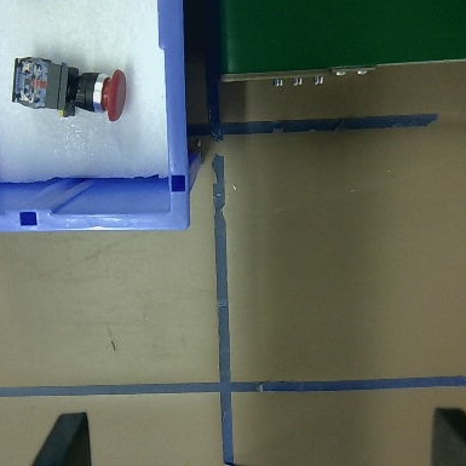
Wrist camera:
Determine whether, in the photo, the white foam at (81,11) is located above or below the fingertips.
above
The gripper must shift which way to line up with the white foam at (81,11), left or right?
left
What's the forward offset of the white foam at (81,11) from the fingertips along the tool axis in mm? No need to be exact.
295
